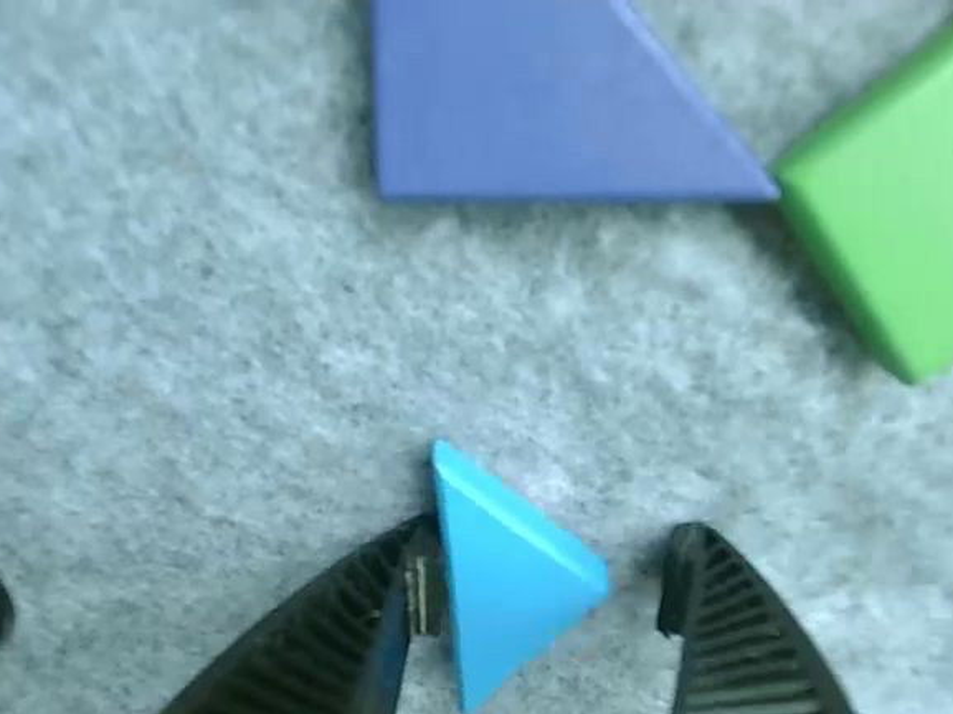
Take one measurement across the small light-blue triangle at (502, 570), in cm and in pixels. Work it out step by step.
Actual size ≈ 2.4 cm
Opposite edges: (447, 577), (600, 560)
Size in the image = √((600 − 447)² + (577 − 560)²) = 154 px
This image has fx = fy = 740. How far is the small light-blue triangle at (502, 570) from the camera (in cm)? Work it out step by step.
Depth = focal length × actual size / size in the image = 740 × 2.4 / 154 = 11.5 cm
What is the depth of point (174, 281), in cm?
9.8
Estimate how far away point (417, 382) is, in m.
0.104
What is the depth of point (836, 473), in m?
0.108
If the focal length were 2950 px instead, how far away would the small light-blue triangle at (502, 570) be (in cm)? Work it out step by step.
Depth = focal length × actual size / size in the image = 2950 × 2.4 / 154 = 46.0 cm
